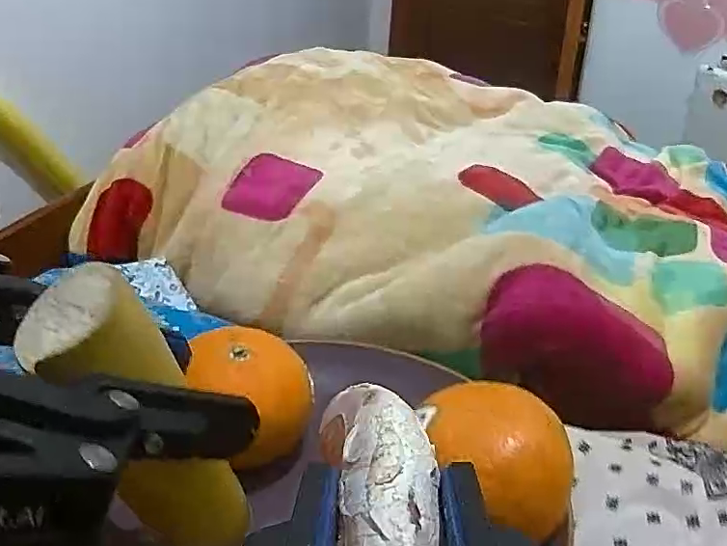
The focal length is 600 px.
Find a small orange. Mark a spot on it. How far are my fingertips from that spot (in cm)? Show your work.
Where the fingertips would meet: pixel (386, 502), depth ≈ 12.9 cm
Small orange: pixel (246, 362), depth ≈ 22.9 cm
Forward = object depth - fingertip depth = 22.9 - 12.9 = 10.0 cm
Right of the fingertips ≈ -5.4 cm
Down from the fingertips ≈ -2.7 cm
Total distance = √(forward² + right² + down²) = √(10.0² + (-5.4)² + (-2.7)²) = 11.7 cm
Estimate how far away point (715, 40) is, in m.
1.510
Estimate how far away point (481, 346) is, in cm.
44.1
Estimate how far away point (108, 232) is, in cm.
65.6
